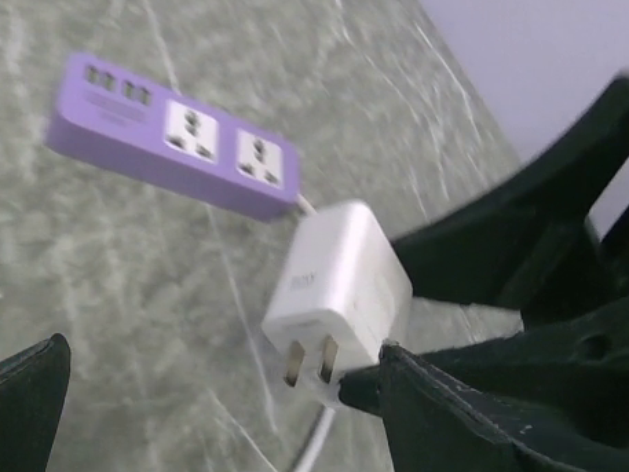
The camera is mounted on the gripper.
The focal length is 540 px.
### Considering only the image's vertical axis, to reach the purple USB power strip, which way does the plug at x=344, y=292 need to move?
up

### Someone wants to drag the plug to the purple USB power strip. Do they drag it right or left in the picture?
left

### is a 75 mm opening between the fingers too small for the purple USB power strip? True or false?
false

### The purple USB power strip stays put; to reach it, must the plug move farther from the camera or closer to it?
farther

